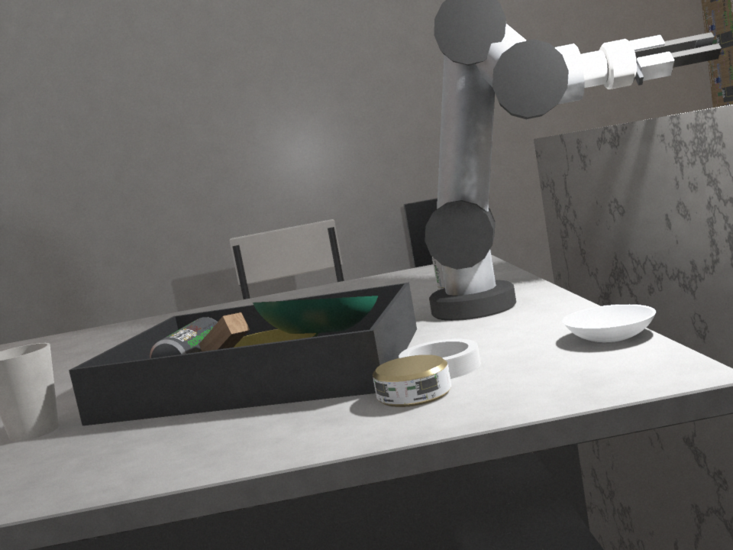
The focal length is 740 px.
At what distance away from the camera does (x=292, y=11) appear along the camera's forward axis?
12.949ft

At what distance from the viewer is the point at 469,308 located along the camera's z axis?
1147mm

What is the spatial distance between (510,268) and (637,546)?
2.151 ft

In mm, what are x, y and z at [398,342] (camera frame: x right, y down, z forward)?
(43, 91, 991)

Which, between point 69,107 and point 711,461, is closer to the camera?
point 711,461

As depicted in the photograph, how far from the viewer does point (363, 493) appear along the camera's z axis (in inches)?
94.57

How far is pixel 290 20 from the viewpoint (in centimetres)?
395.0

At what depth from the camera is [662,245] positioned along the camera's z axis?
1191 millimetres

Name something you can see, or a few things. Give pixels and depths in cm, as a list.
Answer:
- can (411, 380): 78.8 cm
- cup (27, 392): 92.0 cm

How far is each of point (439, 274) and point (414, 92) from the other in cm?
295.0

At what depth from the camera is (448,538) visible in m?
2.026

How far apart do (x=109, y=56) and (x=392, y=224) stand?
173.2 cm

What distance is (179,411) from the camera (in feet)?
3.015

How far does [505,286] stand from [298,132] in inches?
118.32

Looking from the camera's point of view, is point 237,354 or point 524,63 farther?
point 524,63

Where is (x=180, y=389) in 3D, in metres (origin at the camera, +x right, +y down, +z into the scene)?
(-0.230, 0.142, 0.914)

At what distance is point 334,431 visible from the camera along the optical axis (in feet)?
2.506

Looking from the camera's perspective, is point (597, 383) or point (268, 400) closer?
point (597, 383)
